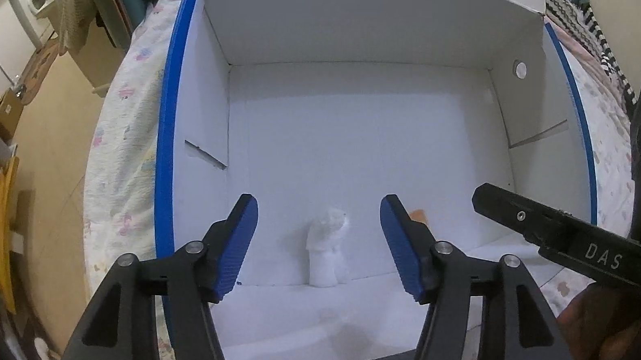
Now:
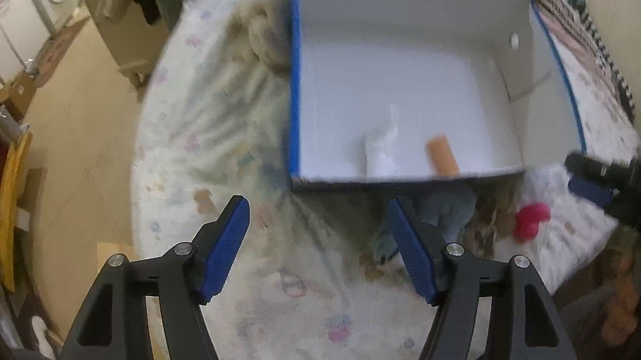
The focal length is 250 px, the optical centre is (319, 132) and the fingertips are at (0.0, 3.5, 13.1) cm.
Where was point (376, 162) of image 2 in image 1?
[321, 263]
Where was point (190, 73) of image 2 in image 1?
[120, 137]
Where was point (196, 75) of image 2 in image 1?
[125, 140]
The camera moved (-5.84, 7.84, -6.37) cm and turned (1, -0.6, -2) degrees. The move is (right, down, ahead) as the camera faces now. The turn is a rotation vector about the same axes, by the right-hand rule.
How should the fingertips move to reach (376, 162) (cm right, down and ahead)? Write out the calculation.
In image 1: (321, 263)
Lens distortion: too large to triangulate
Estimated depth ≈ 24.7 cm
Right of the camera ≈ 5.8 cm
Down from the camera ≈ 3.0 cm
From the fingertips = (right, down, depth) - fingertips = (5.8, 3.0, 24.7) - (0.0, 3.5, 13.1) = (5.8, -0.5, 11.6) cm
Would the fingertips close on that exact spot? no
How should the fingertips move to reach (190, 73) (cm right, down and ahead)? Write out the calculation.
In image 1: (120, 137)
Lens distortion: too large to triangulate
Estimated depth ≈ 28.8 cm
Right of the camera ≈ -16.7 cm
Down from the camera ≈ -7.7 cm
From the fingertips = (right, down, depth) - fingertips = (-16.7, -7.7, 28.8) - (0.0, 3.5, 13.1) = (-16.7, -11.2, 15.7) cm
Would the fingertips close on that exact spot? no
